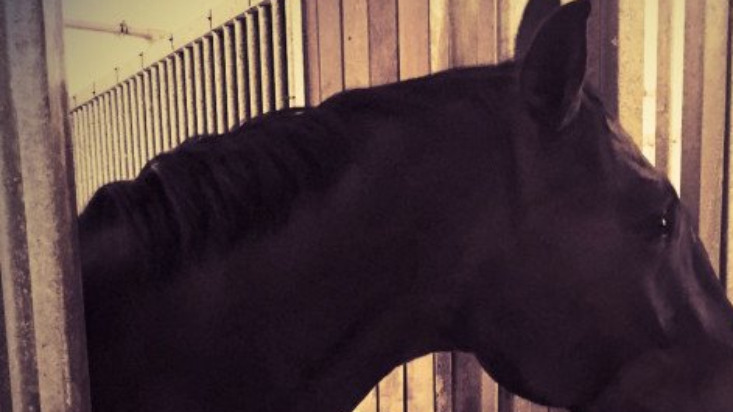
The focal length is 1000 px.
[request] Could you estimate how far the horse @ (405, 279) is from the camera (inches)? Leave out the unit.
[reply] 56
